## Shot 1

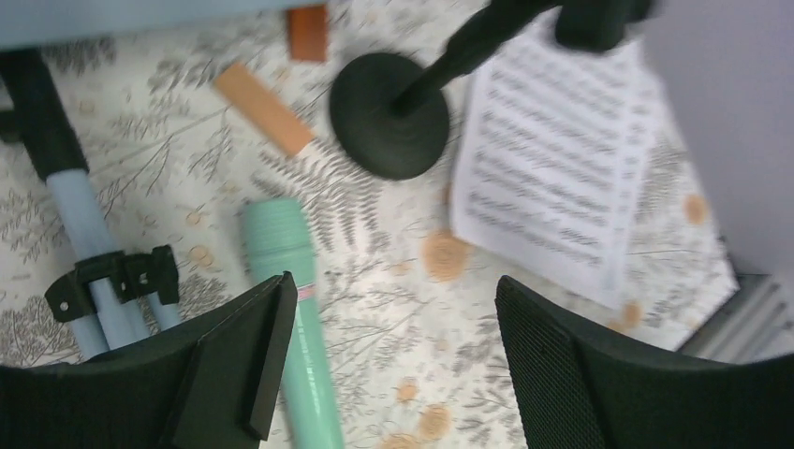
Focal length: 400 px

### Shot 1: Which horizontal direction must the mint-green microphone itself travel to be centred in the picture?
right

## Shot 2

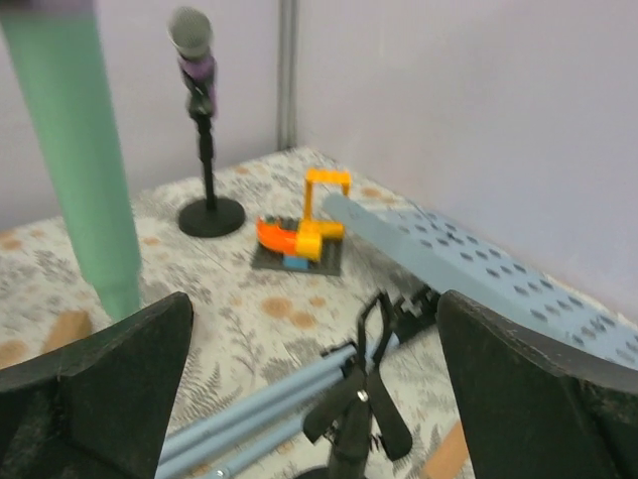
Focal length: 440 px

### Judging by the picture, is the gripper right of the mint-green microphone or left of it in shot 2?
right

